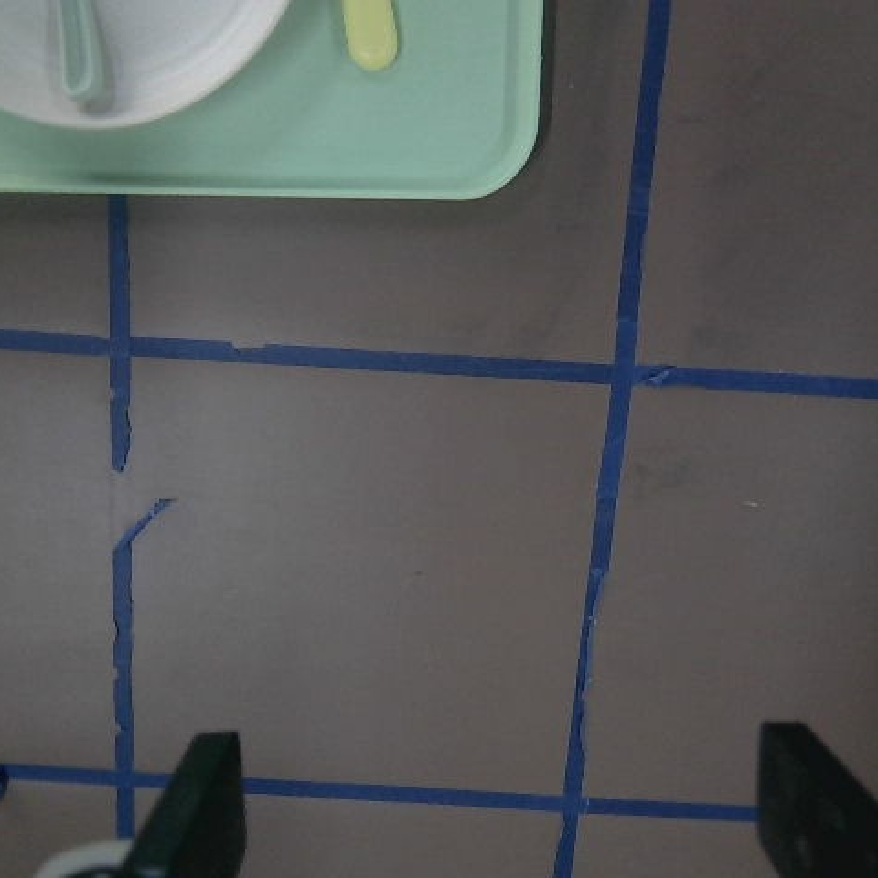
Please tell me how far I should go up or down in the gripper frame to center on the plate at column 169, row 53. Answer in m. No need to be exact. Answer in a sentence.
In the end effector's frame, the plate at column 169, row 53's up/down displacement from the approach line is 0.21 m up.
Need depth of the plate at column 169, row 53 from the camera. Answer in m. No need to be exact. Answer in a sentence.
Measured from the camera, the plate at column 169, row 53 is 0.37 m away.
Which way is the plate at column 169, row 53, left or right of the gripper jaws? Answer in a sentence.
From the hand's current position, the plate at column 169, row 53 is to the left.
